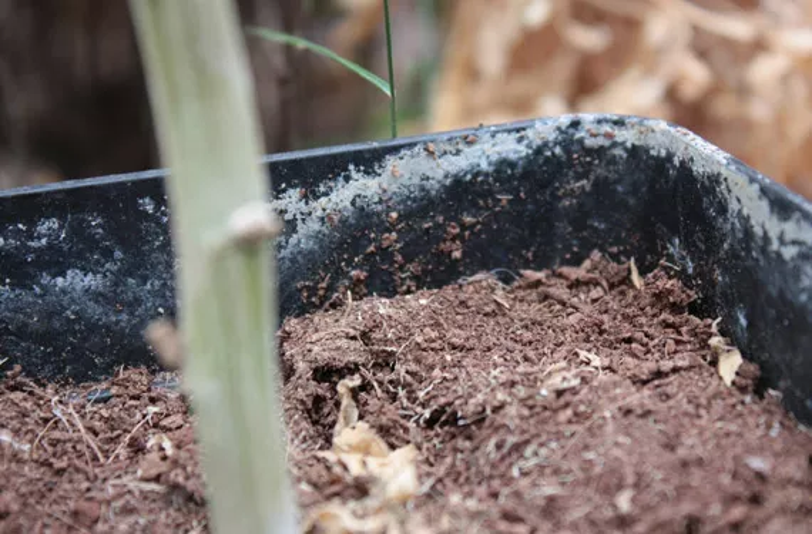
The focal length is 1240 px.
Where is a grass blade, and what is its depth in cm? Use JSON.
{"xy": [324, 53], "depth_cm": 42.1}
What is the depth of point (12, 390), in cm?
40.2
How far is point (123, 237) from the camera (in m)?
0.410
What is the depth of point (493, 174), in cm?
43.3
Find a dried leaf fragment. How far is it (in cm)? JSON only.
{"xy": [725, 356], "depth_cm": 37.2}
